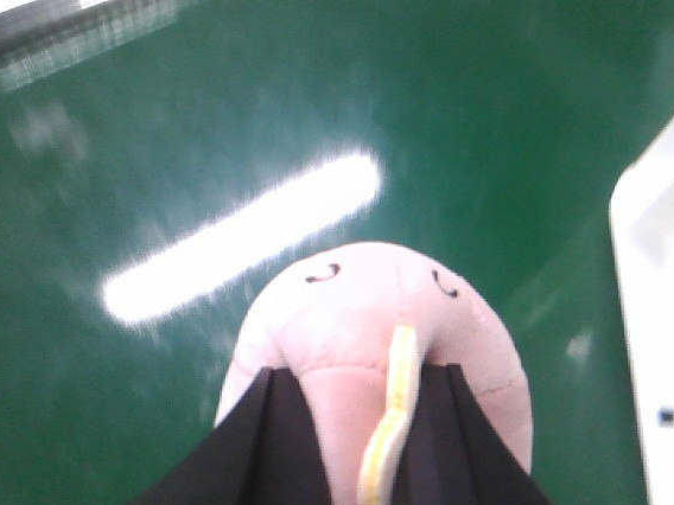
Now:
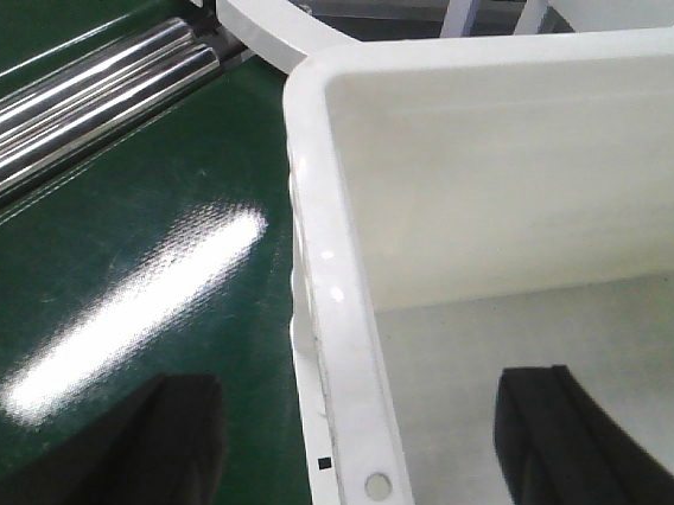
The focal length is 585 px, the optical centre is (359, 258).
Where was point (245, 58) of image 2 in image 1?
out of view
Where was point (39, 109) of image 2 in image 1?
out of view
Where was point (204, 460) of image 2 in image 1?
on the gripper
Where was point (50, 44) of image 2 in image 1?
out of view
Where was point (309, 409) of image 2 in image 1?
[639, 343]
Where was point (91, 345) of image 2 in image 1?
[318, 186]
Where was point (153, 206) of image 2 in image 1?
[414, 18]
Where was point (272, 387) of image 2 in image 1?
[573, 298]
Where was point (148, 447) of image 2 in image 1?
on the gripper
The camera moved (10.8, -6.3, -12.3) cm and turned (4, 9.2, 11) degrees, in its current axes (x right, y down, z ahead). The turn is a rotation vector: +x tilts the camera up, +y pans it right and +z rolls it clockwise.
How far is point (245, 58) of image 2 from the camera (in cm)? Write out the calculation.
In image 1: out of view, so can't triangulate
Estimated depth ~ 51.3 cm
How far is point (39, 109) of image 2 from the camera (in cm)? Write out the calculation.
In image 1: out of view, so can't triangulate
Estimated depth ~ 46.3 cm
